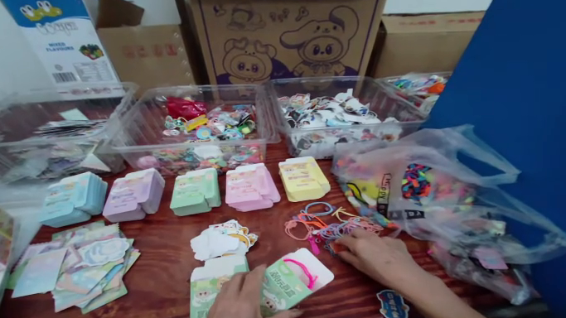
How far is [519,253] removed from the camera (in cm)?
35.4

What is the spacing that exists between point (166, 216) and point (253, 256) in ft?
0.72

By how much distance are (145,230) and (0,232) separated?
0.737 feet

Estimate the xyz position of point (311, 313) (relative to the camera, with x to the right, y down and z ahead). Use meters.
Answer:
(0.040, 0.285, 0.313)

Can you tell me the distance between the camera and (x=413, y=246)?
427mm

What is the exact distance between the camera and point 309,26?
2.896 feet

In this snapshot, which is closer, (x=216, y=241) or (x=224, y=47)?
(x=216, y=241)

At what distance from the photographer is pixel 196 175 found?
0.56 m

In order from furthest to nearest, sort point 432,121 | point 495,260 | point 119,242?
1. point 432,121
2. point 119,242
3. point 495,260

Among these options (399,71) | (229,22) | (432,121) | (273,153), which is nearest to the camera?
(432,121)

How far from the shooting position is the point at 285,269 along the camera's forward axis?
11.55 inches

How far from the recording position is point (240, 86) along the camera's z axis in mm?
1003

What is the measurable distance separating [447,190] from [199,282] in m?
0.49

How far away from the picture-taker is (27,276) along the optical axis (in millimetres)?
363

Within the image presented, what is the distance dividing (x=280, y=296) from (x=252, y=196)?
9.86 inches

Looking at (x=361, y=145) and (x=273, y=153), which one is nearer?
(x=361, y=145)

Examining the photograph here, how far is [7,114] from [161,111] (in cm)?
38.8

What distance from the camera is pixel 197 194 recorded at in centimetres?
49.0

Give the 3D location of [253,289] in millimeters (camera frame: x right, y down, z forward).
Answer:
(-34, 198, 261)

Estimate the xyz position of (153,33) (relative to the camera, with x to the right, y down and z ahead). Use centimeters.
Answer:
(-40.3, -50.1, 90.7)

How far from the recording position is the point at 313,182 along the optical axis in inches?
20.98

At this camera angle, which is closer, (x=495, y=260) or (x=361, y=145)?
(x=495, y=260)

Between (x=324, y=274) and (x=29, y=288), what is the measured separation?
462 mm
